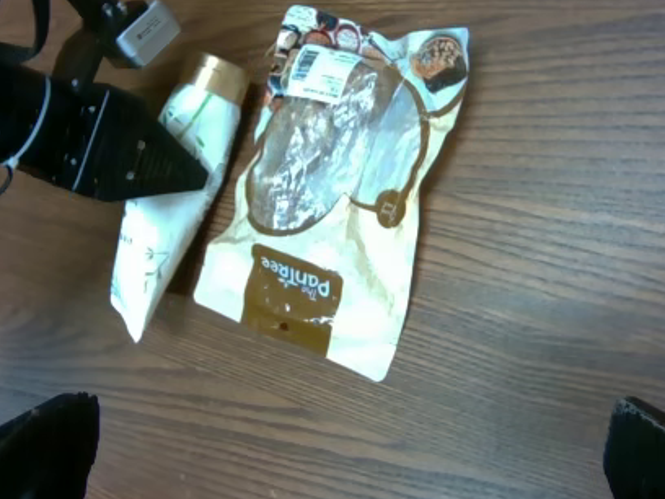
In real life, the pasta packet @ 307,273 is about 0.22m long.
